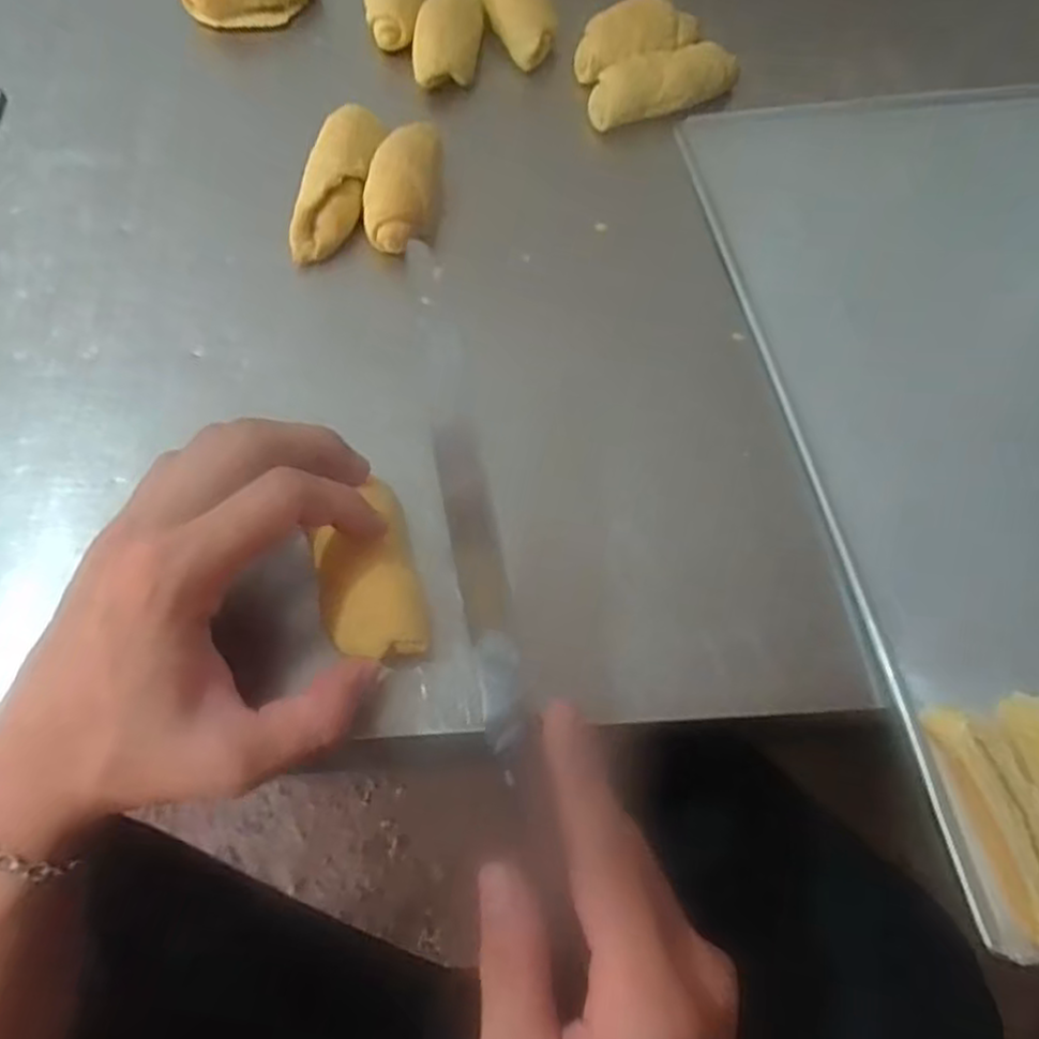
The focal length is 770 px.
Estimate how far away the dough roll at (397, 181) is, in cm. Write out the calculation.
Edges: (405, 124), (400, 256)
Real size ≈ 7.0 cm
Apparent size = √((405 - 400)² + (256 - 124)²) = 132 px
Distance from the camera = focal length × real size / apparent size = 770 × 7.0 / 132 = 40.8 cm
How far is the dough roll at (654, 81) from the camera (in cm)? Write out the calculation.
Edges: (587, 102), (738, 63)
Real size ≈ 9.4 cm
Apparent size = √((738 - 587)² + (102 - 63)²) = 156 px
Distance from the camera = focal length × real size / apparent size = 770 × 9.4 / 156 = 46.4 cm
